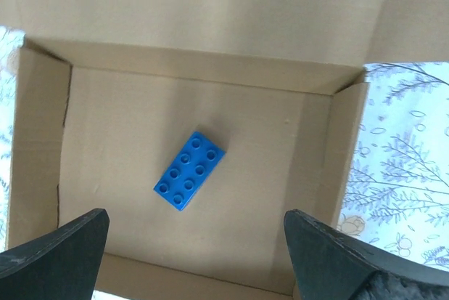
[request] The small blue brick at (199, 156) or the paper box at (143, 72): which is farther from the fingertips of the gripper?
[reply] the paper box
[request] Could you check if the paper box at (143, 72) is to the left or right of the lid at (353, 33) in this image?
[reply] left
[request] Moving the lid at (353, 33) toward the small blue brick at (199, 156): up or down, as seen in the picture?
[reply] down
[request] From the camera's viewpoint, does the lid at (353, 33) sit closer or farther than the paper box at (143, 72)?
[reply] closer
